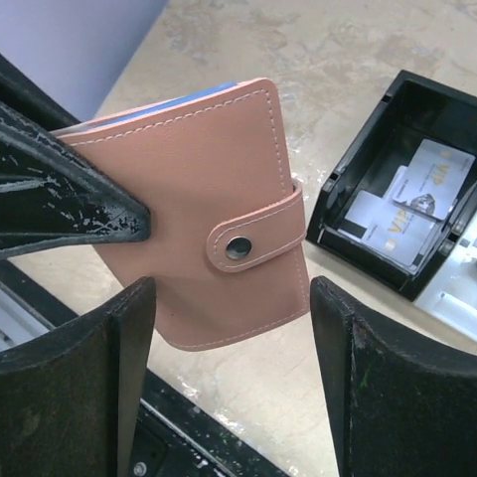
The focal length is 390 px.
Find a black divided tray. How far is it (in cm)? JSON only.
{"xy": [418, 108], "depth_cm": 38.6}
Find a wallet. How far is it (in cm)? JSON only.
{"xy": [204, 159], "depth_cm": 13.0}
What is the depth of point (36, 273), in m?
0.531
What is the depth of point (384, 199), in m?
0.405
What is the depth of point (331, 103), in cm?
46.5
